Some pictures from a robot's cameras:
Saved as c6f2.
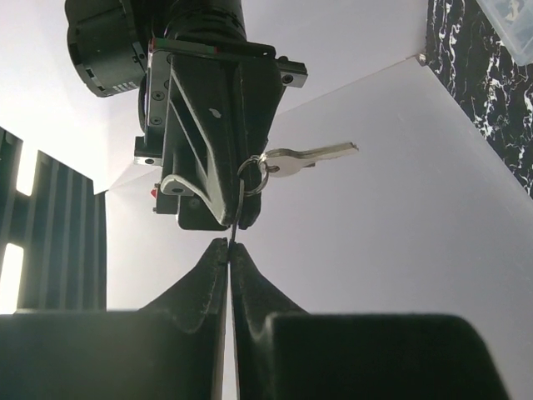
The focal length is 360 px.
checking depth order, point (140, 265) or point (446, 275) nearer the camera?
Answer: point (446, 275)
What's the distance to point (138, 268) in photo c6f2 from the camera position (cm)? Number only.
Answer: 95.8
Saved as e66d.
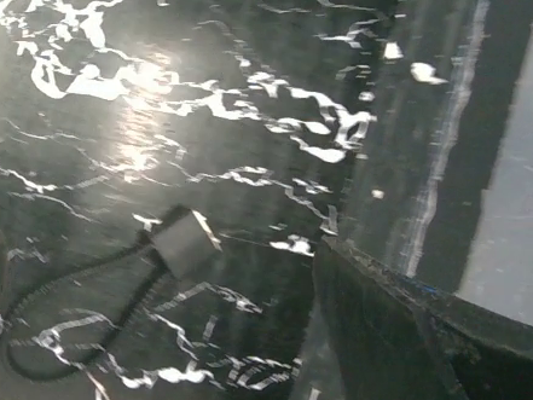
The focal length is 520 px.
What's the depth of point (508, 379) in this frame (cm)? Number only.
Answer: 7.4
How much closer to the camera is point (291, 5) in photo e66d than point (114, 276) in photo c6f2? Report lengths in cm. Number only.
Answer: 64.5
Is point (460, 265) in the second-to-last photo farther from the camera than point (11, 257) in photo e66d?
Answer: Yes.
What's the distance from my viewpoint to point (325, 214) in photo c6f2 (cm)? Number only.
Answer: 83.1
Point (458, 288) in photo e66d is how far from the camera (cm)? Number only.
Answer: 43.2
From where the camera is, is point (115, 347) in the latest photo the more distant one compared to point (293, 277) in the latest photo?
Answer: No.
